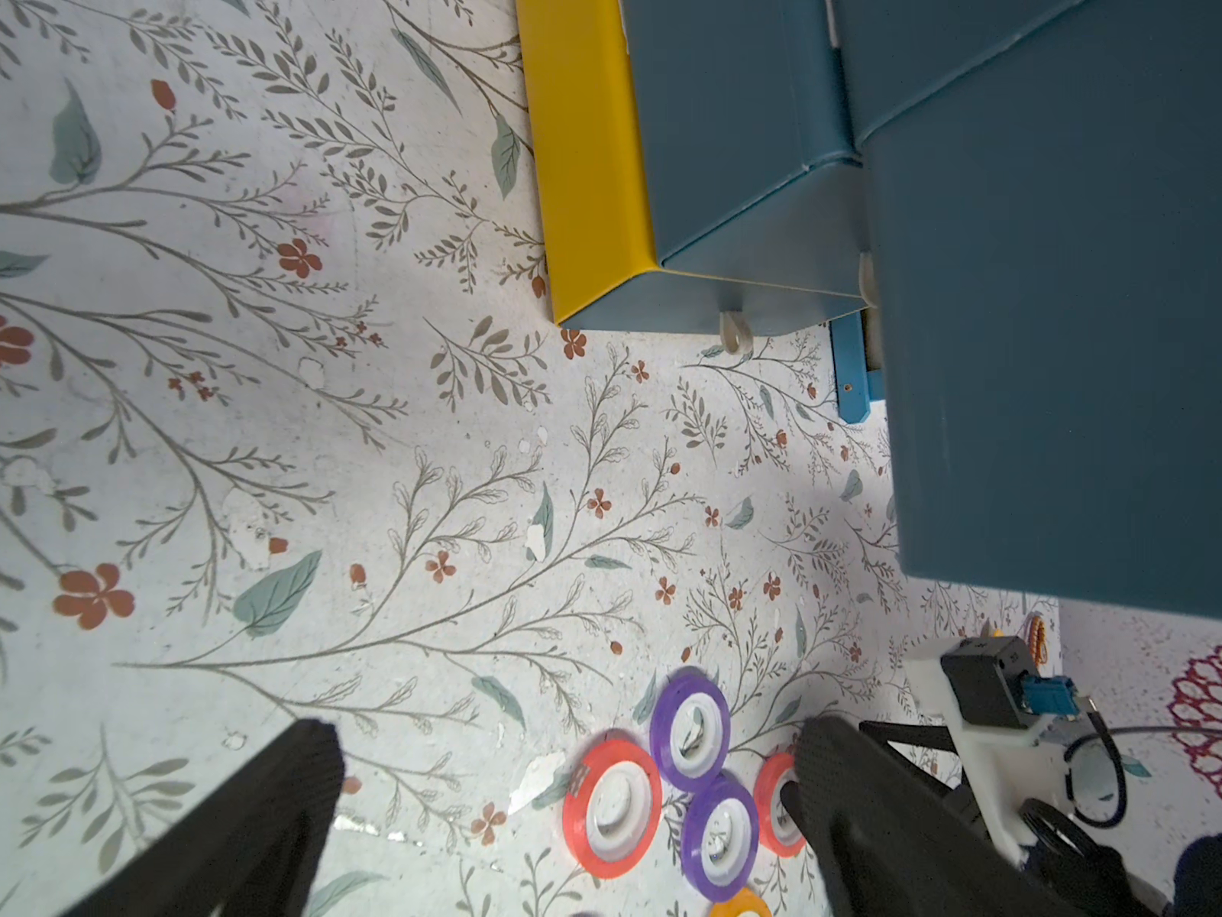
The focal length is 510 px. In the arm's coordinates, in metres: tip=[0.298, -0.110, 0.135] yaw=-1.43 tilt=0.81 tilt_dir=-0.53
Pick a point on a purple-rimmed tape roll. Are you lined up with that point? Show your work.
Purple-rimmed tape roll: at (686, 730)
Where the gripper would land if it went straight down: (402, 631)
Error right in the image ≈ 0.153 m
Error up in the image ≈ -0.064 m
Image right, in the arm's axes = (cos(yaw), sin(yaw)) = (cos(-1.43), sin(-1.43)) = (0.140, -0.990)
Image up, in the arm's axes = (-sin(yaw), cos(yaw)) = (0.990, 0.140)
Move = error right · image right + error up · image up = 0.153 · (0.140, -0.990) + (-0.064) · (0.990, 0.140) = (-0.042, -0.160) m
Goal = tip + move = (0.298, -0.110) + (-0.042, -0.160) = (0.256, -0.270) m
Length of the move = √((-0.042)² + (-0.160)²) = 0.165 m
Lined up (within 0.02 m)? 0.165 ≥ 0.02, so no
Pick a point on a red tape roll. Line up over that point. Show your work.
Red tape roll: at (610, 826)
Where the gripper would land if it went straight down: (402, 631)
Error right in the image ≈ 0.103 m
Error up in the image ≈ -0.095 m
Image right, in the arm's axes = (cos(yaw), sin(yaw)) = (cos(-1.43), sin(-1.43)) = (0.140, -0.990)
Image up, in the arm's axes = (-sin(yaw), cos(yaw)) = (0.990, 0.140)
Move = error right · image right + error up · image up = 0.103 · (0.140, -0.990) + (-0.095) · (0.990, 0.140) = (-0.080, -0.115) m
Goal = tip + move = (0.298, -0.110) + (-0.080, -0.115) = (0.218, -0.225) m
Length of the move = √((-0.080)² + (-0.115)²) = 0.140 m
Lined up already (within 0.02 m)? 0.140 ≥ 0.02, so no
